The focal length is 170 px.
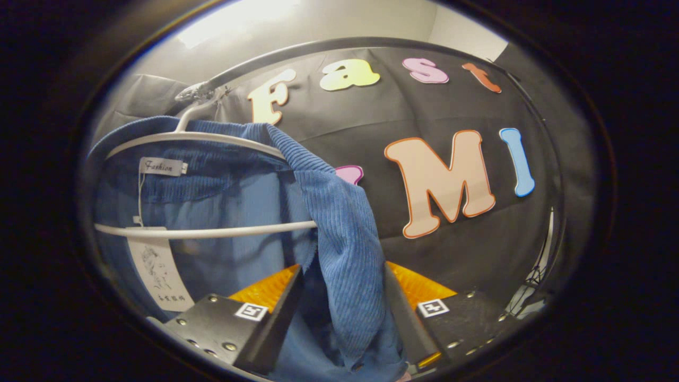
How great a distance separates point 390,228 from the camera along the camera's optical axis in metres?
0.460

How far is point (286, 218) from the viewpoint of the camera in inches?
6.30

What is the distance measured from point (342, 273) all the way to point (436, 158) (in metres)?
0.459

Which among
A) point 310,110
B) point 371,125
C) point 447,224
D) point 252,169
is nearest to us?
point 252,169

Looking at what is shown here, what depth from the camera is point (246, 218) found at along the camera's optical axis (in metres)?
0.155

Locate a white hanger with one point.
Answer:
(211,139)

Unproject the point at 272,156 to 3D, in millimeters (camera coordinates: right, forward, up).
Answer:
(-70, 159, 45)

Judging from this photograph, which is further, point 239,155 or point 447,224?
point 447,224

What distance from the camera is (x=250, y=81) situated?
2.064 feet

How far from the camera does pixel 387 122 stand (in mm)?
468

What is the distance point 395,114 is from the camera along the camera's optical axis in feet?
1.530

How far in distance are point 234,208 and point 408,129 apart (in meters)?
0.500

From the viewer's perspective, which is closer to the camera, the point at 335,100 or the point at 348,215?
the point at 348,215

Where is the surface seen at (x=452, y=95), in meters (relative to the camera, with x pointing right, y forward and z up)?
(0.434, 0.438, 0.440)

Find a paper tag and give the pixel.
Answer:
[159,270]

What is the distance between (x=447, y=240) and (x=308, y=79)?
856mm

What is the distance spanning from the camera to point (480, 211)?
0.406m

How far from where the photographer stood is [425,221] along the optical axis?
439 mm

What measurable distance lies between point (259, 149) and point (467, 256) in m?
0.615
